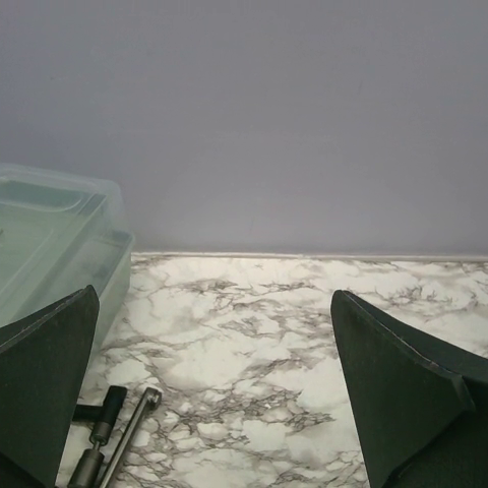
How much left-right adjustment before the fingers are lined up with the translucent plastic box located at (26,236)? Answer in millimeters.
About 228 mm to the left.
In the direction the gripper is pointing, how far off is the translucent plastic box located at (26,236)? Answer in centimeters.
22.2 cm forward.
